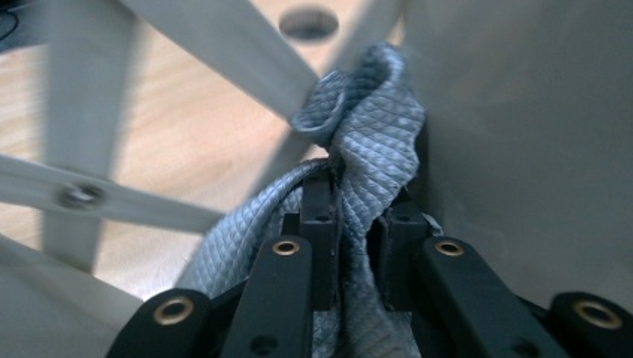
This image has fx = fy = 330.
**Tell me if the spot at pixel (129, 175) is beyond 10 cm from the camera.**
Yes.

**From the camera's viewpoint, is the spot at pixel (335, 30) closer in than the spot at pixel (238, 108)?**
No.

**I'd like the distance from the camera to the spot at pixel (176, 148).**
20.2 cm.

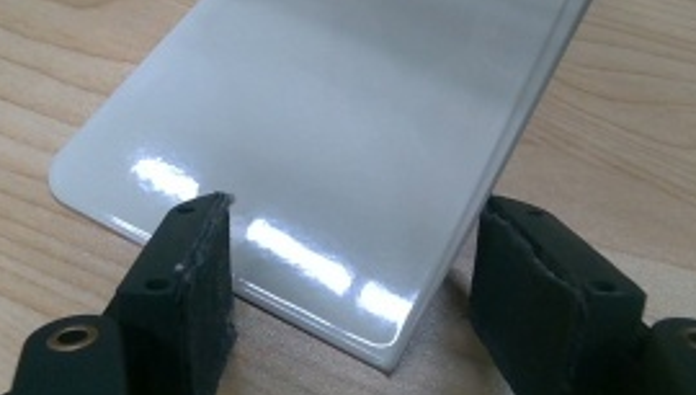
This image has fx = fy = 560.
**Tell me if the spot at pixel (192, 285) is beyond 3 cm from the camera.**
Yes.

**From the camera's viewpoint, is the spot at pixel (104, 52) closer in than the spot at pixel (563, 352)?**
No.

**I'd like the distance from the camera to the spot at pixel (68, 357).**
5.8 cm.

